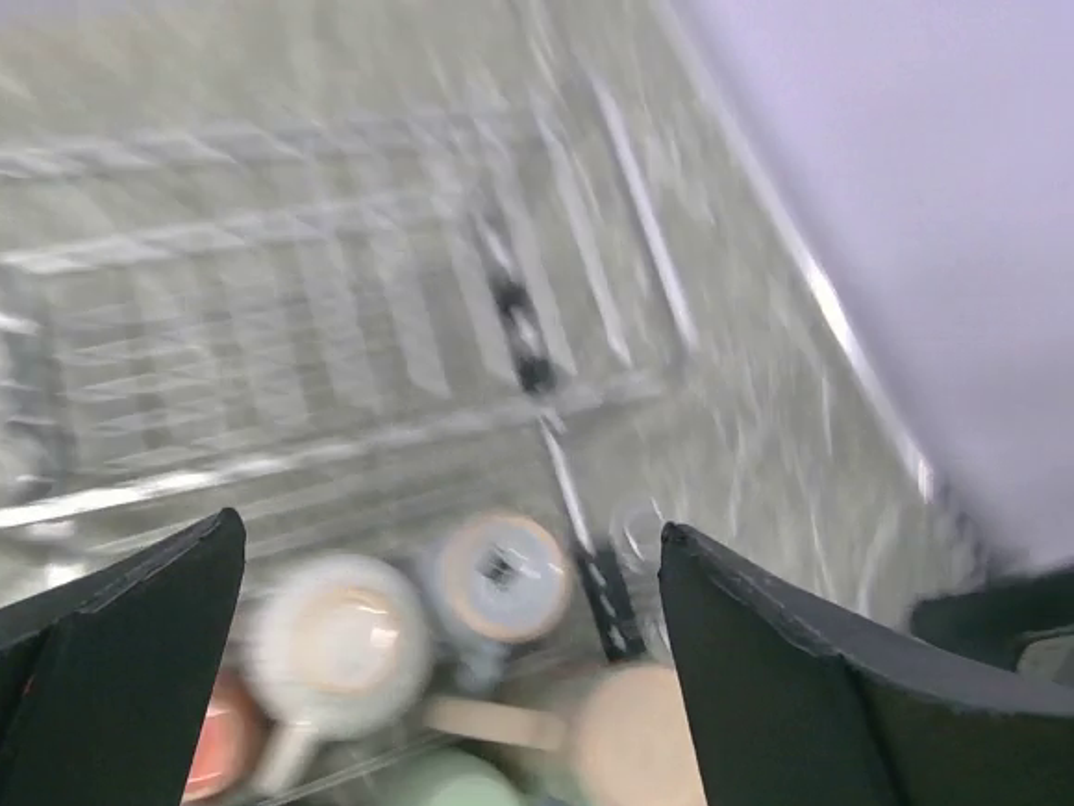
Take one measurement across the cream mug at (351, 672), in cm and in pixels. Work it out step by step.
Actual size ≈ 9.1 cm
Edges: (249, 678), (430, 669)
Size in pixels = √((430 − 249)² + (678 − 669)²) = 181 px
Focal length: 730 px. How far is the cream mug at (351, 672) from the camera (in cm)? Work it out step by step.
Depth = focal length × actual size ÷ size in pixels = 730 × 9.1 ÷ 181 = 36.7 cm
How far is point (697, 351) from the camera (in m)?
0.609
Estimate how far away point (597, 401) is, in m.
0.573
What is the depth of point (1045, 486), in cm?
60.1
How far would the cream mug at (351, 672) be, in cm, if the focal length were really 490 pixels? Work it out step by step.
Depth = focal length × actual size ÷ size in pixels = 490 × 9.1 ÷ 181 = 24.6 cm
